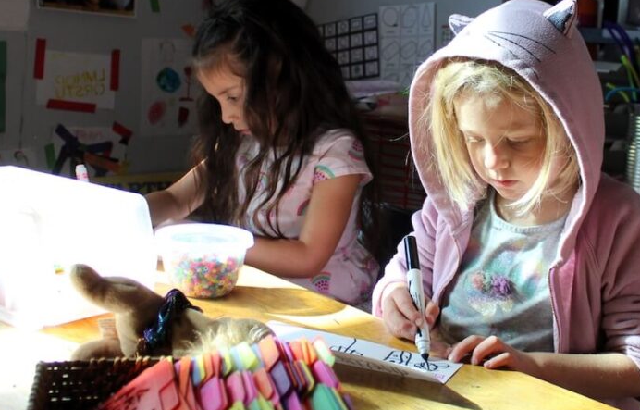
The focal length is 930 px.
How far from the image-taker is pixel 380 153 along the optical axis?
2253mm

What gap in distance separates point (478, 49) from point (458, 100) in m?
0.08

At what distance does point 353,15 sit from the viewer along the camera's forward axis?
2.65 m

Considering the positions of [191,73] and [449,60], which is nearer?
[449,60]

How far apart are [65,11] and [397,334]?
5.02ft

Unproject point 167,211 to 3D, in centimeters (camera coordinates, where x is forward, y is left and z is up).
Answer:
(191, 31, -1)

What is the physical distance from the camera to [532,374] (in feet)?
3.54

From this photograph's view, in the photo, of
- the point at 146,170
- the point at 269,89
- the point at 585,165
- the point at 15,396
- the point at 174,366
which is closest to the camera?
the point at 174,366

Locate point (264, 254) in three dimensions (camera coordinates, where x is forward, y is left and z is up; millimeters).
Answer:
(1676, 101, -88)

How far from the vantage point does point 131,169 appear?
8.36 feet

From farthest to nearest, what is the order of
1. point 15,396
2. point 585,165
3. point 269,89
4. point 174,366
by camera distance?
1. point 269,89
2. point 585,165
3. point 15,396
4. point 174,366

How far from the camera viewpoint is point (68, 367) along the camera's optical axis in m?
0.76

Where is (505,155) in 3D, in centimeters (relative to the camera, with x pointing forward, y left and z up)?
(115, -23, 6)

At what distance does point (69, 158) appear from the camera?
2409 millimetres

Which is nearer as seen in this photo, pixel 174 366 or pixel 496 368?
pixel 174 366

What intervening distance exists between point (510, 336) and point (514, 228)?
0.15 metres

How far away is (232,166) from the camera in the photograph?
190cm

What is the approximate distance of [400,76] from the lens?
2.53 m

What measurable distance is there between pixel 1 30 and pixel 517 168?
59.8 inches

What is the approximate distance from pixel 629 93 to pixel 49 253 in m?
1.46

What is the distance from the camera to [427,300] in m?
1.34

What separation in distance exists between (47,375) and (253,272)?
0.71 metres
